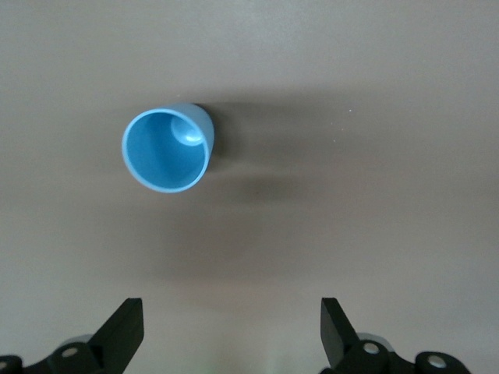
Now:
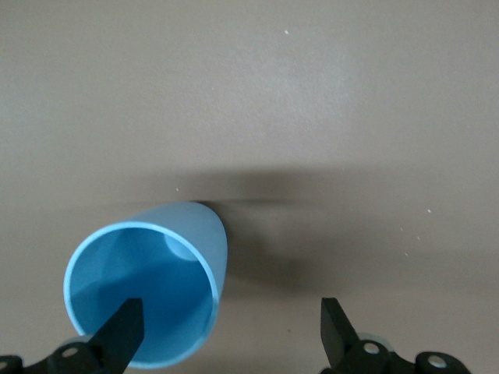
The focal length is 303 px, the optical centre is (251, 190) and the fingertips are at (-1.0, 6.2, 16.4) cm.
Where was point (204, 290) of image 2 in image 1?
[199, 161]
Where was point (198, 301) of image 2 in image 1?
[194, 165]
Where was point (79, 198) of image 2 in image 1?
[110, 102]
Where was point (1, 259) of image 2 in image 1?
[59, 147]
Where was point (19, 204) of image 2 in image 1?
[67, 107]
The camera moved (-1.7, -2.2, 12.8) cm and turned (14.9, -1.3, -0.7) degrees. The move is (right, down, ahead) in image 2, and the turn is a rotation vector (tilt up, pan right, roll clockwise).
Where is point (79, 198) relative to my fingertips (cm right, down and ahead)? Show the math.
Same point in image 1: (110, 102)
Lens distortion: small
With the camera's turn undone = (110, 102) rotated by (-14.9, 1.3, 0.7) degrees = (124, 182)
Shift in x = 124 − 79 = 45 px
Pixels from centre = 124 − 251 = -127 px
Depth = (focal length × move right − pixels from centre × move ahead) ÷ shift = (303 × (-1.7) − (-127) × 12.8) ÷ 45 = (-515.1 − (-1625.6)) ÷ 45 = 1110.5 ÷ 45 = 24.7 cm
Right of the camera ≈ -14.2 cm
Down from the camera ≈ 0.7 cm
From the fingertips = (right, down, depth) − fingertips = (-14.2, 0.7, 24.7) − (-1.0, 6.2, 16.4) = (-13.2, -5.5, 8.3) cm
Between the fingers? no
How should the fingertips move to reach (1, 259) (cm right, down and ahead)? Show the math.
Same point in image 1: (59, 147)
Lens distortion: small
With the camera's turn undone = (59, 147) rotated by (-14.9, 1.3, 0.7) degrees = (69, 224)
Shift in x = 69 − 1 = 68 px
Pixels from centre = 69 − 251 = -182 px
Depth = (focal length × move right − pixels from centre × move ahead) ÷ shift = (303 × (-1.7) − (-182) × 12.8) ÷ 68 = (-515.1 − (-2329.6)) ÷ 68 = 1814.5 ÷ 68 = 26.7 cm
Right of the camera ≈ -22.3 cm
Down from the camera ≈ 6.1 cm
From the fingertips = (right, down, depth) − fingertips = (-22.3, 6.1, 26.7) − (-1.0, 6.2, 16.4) = (-21.3, -0.1, 10.3) cm
Between the fingers? no
